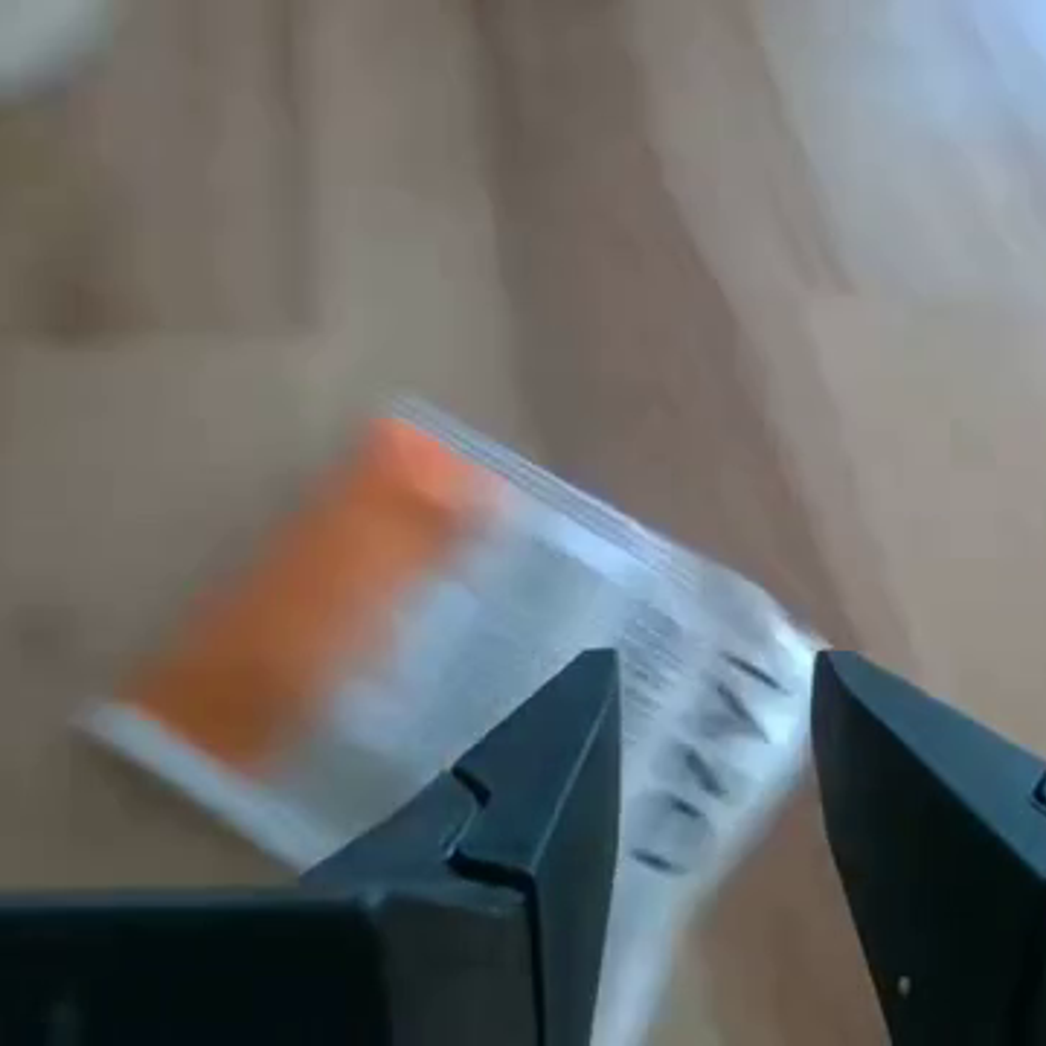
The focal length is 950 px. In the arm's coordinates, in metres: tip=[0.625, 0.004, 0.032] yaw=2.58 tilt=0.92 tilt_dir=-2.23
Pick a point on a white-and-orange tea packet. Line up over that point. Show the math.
White-and-orange tea packet: at (437, 669)
Spot straight below the gripper: (700, 749)
Gap right in the image ≈ -0.036 m
Gap up in the image ≈ 0.008 m
Image right, in the arm's axes = (cos(yaw), sin(yaw)) = (cos(2.58), sin(2.58)) = (-0.846, 0.533)
Image up, in the arm's axes = (-sin(yaw), cos(yaw)) = (-0.533, -0.846)
Move = gap right × image right + gap up × image up = -0.036 × (-0.846, 0.533) + 0.008 × (-0.533, -0.846) = (0.026, -0.026) m
Goal = tip + move = (0.625, 0.004) + (0.026, -0.026) = (0.651, -0.022) m
Distance to move = √(0.026² + (-0.026)²) = 0.037 m
Lined up to begin with (within 0.02 m)? 0.037 ≥ 0.02, so no
